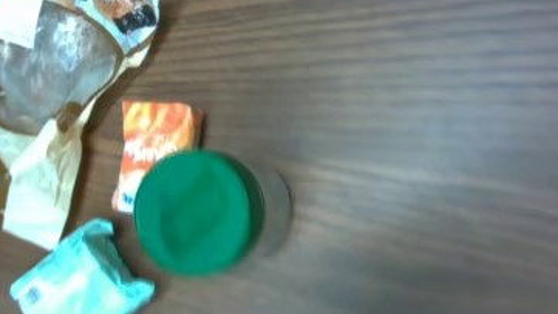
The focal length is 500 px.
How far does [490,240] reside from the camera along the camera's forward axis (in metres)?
0.294

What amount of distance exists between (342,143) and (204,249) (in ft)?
0.383

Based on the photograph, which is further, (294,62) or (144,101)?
(144,101)

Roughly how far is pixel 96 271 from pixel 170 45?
0.166 meters

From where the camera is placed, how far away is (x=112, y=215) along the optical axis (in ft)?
1.177

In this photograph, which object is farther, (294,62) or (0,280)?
(0,280)

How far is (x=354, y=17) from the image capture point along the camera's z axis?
0.322m

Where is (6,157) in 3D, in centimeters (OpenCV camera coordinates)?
(-19.2, -0.1, 33.1)

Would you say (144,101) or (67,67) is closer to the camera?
(67,67)

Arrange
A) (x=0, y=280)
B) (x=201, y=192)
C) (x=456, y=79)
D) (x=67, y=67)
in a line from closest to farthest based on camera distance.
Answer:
(x=201, y=192), (x=456, y=79), (x=67, y=67), (x=0, y=280)

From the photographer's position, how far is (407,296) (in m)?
0.302

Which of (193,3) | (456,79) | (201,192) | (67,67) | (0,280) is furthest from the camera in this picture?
(0,280)

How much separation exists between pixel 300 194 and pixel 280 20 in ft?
0.372

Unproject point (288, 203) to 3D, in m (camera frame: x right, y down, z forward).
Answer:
(0.005, 0.029, 0.313)

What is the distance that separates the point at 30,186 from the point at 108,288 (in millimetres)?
94

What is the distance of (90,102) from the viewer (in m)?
0.342

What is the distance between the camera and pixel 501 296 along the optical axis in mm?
290

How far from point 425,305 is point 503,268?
4.6 centimetres

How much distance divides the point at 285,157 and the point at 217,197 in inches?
3.49

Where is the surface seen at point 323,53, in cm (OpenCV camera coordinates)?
(2.7, -6.4, 32.6)

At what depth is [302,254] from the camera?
32.0cm

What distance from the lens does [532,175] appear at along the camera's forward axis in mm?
291

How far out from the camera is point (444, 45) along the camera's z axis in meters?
0.308
